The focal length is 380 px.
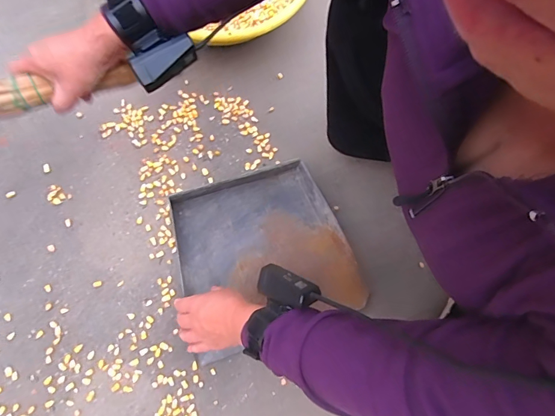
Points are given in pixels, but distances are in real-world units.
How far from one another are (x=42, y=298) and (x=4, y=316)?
56mm

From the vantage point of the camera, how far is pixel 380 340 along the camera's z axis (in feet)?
0.965

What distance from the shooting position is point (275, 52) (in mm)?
743

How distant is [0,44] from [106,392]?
0.609 meters

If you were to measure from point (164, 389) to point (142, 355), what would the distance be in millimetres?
61

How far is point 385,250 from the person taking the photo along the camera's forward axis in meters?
0.686

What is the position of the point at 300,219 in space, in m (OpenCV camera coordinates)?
(0.040, 0.019, 0.669)

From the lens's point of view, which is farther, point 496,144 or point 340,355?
point 340,355

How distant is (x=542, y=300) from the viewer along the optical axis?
188 millimetres

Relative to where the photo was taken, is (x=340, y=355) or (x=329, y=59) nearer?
(x=340, y=355)

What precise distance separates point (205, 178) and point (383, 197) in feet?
1.093

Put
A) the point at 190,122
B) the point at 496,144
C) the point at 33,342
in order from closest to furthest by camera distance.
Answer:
the point at 496,144
the point at 33,342
the point at 190,122

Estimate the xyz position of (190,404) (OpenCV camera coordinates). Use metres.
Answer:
(-0.132, 0.298, 0.580)

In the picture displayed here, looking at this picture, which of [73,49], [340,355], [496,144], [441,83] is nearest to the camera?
[441,83]

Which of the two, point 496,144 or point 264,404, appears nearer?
point 496,144

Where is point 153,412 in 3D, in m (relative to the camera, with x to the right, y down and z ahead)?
(-0.184, 0.304, 0.571)

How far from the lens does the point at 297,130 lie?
70.9cm

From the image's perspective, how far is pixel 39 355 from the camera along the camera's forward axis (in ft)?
1.857

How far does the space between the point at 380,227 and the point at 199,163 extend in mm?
347

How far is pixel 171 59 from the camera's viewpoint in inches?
15.76

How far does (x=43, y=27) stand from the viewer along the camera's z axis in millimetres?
689

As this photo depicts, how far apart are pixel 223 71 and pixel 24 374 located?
58.4 cm

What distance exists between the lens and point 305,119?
2.347ft
